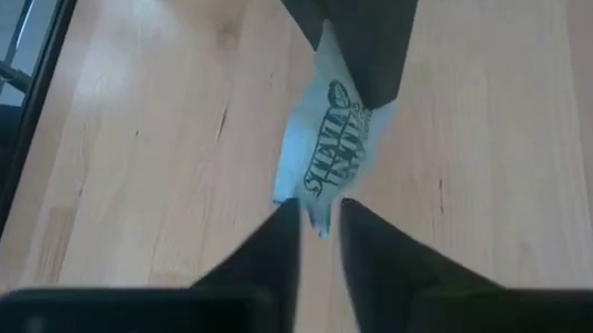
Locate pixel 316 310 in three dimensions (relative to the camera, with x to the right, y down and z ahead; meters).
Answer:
(0.012, 0.092, 0.229)

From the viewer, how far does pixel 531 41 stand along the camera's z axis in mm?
236

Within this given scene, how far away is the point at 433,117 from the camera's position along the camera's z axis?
242 mm

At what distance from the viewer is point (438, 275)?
0.064 meters

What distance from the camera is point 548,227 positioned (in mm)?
204

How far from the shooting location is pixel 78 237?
0.308 meters

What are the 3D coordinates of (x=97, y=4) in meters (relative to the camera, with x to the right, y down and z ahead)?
(-0.229, -0.187, 0.404)

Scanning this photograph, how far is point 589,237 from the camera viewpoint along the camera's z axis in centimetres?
19.7

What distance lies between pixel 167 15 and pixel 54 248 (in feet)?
0.808

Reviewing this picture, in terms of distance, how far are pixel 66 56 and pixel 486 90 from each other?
0.419m

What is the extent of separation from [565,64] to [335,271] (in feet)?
0.632

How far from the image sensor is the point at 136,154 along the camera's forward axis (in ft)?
1.034

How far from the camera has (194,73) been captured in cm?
32.2

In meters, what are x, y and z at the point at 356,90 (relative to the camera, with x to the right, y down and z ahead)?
(0.017, -0.022, 0.104)

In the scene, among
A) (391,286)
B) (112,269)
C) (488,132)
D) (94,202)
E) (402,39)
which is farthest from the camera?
(94,202)

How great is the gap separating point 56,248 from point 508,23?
1.314 ft

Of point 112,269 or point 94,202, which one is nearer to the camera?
point 112,269

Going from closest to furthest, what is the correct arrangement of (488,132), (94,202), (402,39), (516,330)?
(516,330), (402,39), (488,132), (94,202)

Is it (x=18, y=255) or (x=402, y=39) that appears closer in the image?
(x=402, y=39)

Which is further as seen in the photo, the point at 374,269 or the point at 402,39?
the point at 402,39

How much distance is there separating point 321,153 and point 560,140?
185 millimetres

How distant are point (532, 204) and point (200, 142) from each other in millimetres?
235

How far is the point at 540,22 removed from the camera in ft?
0.781
